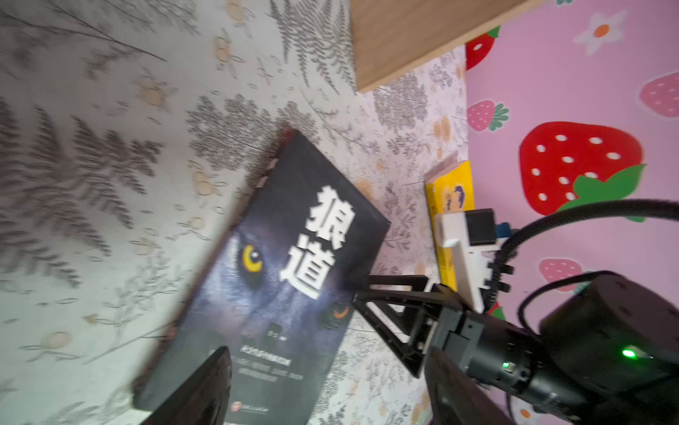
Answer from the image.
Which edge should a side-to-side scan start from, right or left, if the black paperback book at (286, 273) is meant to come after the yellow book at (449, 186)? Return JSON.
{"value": "right"}

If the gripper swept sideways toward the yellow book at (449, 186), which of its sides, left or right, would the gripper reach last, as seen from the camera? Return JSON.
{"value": "right"}

